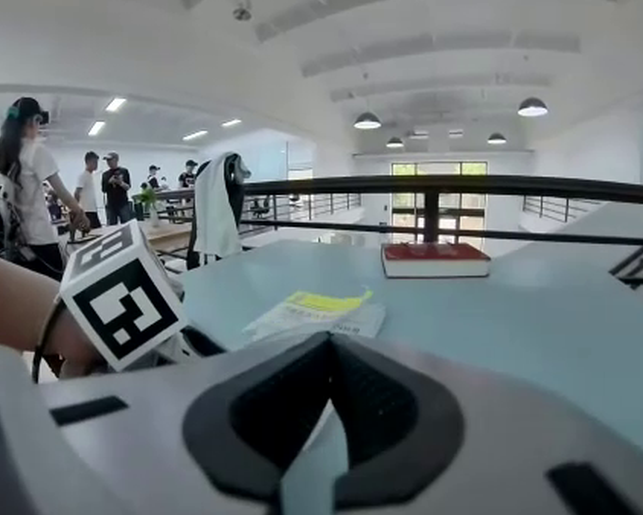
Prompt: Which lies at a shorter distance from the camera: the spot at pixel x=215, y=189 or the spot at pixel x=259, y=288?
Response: The spot at pixel x=259, y=288.

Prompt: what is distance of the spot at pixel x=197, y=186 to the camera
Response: About 103.0 cm.

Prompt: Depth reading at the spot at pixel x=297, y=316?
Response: About 42.9 cm.

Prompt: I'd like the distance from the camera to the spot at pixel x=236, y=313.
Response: About 45.5 cm.

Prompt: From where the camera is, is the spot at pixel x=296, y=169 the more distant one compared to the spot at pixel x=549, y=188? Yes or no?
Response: Yes.

